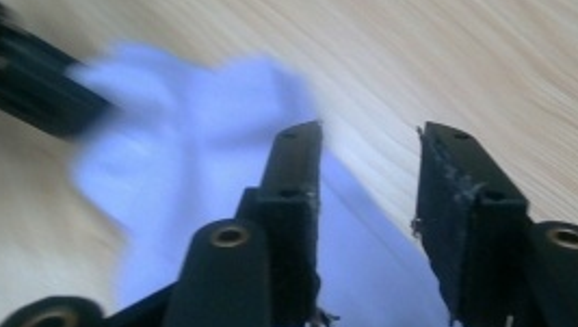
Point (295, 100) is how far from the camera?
8.0 in.
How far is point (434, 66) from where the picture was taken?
8.3 in.
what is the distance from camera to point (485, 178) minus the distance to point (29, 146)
-4.9 in.
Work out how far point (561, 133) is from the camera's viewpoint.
7.5 in.
